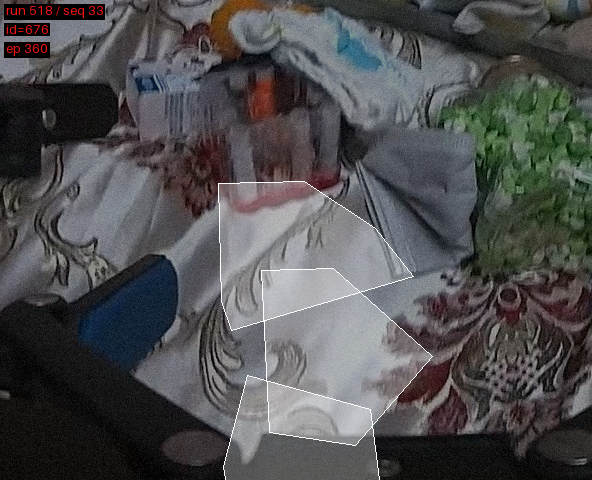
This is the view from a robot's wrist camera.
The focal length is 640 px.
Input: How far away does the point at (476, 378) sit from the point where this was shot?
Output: 0.357 metres
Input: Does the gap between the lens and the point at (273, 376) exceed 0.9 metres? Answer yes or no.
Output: no
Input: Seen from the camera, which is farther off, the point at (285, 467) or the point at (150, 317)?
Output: the point at (150, 317)
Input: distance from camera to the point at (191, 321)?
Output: 0.383 metres
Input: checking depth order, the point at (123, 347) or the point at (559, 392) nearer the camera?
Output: the point at (123, 347)
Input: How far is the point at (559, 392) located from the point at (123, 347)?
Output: 0.299 metres
